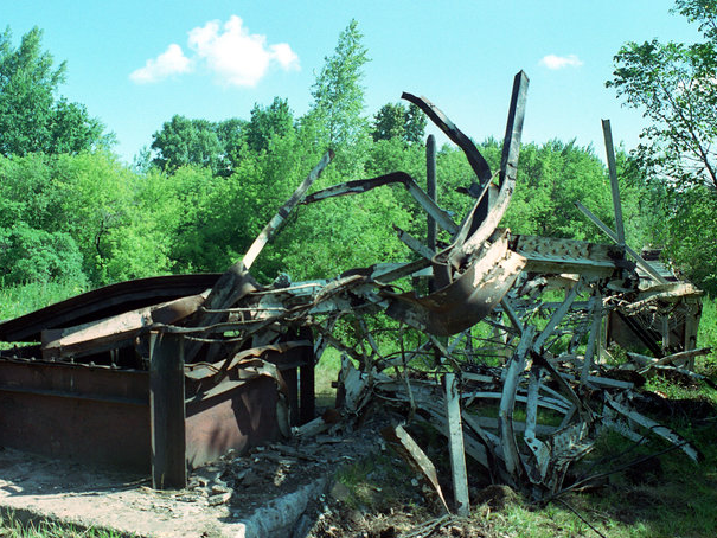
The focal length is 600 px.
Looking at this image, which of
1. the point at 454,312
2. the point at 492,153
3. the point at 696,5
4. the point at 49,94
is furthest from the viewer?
the point at 492,153

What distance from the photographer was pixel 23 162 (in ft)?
87.3

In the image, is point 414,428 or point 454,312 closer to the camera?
point 454,312

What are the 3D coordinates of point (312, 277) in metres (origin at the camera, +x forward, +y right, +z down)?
(19.52, -1.52, 0.29)

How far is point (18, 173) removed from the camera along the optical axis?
25.3m

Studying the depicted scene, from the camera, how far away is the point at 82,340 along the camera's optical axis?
18.2ft

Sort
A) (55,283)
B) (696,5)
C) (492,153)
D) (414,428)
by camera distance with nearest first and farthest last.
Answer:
1. (414,428)
2. (696,5)
3. (55,283)
4. (492,153)

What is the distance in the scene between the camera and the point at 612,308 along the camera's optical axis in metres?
8.39

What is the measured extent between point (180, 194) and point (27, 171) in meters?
10.6

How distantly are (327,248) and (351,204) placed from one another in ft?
7.29

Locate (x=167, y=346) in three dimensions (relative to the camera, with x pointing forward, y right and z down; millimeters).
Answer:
(5613, -1812, 736)

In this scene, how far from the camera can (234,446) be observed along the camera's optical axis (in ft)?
21.3

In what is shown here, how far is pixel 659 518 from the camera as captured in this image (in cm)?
626

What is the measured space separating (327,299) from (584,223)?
35169 millimetres

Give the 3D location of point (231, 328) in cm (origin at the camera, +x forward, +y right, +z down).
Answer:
(586, -125, 59)

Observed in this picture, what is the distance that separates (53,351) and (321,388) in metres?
7.55

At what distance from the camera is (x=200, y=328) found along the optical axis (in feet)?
18.2

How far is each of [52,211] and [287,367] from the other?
72.8 ft

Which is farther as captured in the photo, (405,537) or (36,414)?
(36,414)

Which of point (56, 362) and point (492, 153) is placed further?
point (492, 153)

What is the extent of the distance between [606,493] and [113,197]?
23.9m

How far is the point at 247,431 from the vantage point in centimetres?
669

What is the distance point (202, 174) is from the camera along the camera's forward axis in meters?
39.3
